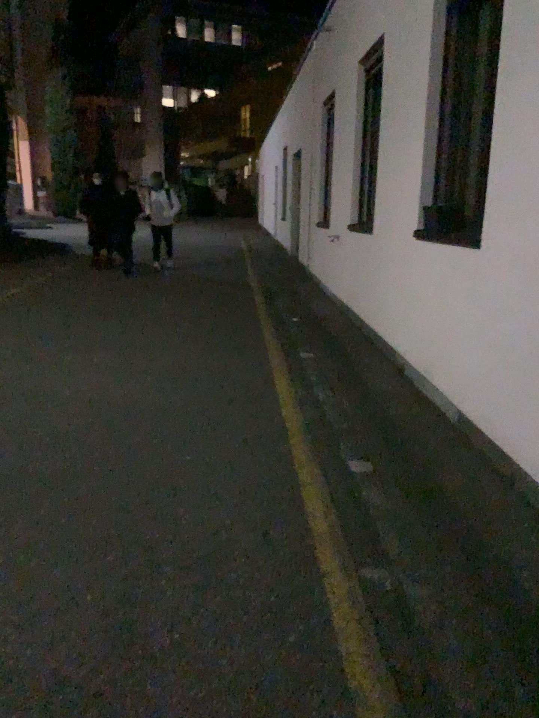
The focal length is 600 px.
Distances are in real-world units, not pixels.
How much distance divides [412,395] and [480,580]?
2.05m

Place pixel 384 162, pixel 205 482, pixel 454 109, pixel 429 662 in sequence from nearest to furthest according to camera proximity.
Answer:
pixel 429 662, pixel 205 482, pixel 454 109, pixel 384 162

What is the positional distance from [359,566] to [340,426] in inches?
56.3

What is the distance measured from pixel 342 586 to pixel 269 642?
0.41 metres

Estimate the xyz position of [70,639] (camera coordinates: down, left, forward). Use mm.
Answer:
(920, 632, 1922)

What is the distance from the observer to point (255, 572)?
2.31m

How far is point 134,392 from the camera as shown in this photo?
4266 millimetres

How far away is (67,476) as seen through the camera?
298cm

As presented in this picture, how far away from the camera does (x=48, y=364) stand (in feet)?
15.6

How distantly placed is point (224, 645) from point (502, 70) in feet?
9.11

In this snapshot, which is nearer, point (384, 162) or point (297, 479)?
point (297, 479)

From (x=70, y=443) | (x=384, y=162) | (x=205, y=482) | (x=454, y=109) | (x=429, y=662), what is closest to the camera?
(x=429, y=662)

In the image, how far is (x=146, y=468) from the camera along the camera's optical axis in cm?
312

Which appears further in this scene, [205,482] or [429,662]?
[205,482]

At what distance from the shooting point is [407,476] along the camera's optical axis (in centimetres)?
304

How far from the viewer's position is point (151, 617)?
6.68 feet

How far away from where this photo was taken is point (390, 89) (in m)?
4.73

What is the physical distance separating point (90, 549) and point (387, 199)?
11.7ft

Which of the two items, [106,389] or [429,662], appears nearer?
[429,662]

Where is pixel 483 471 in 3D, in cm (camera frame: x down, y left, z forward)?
(61, -109, 306)

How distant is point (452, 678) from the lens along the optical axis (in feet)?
5.94

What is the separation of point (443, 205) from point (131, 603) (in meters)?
3.36

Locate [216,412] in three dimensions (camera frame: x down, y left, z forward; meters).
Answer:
(0.41, 0.35, 3.99)
